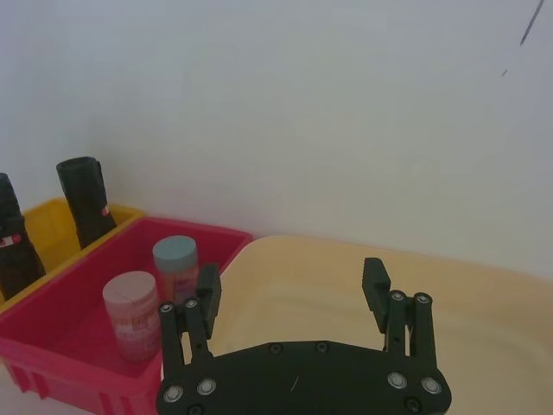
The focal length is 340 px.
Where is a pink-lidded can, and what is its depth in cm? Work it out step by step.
Pixel: (131, 298)
Opposite edges: (126, 273), (143, 359)
Apparent size = √((143 - 126)² + (359 - 273)²) = 88 px
Actual size ≈ 9.0 cm
Depth = focal length × actual size / apparent size = 340 × 9.0 / 88 = 34.8 cm
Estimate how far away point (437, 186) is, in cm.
35.5
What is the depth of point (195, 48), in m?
0.392
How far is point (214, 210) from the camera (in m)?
0.474
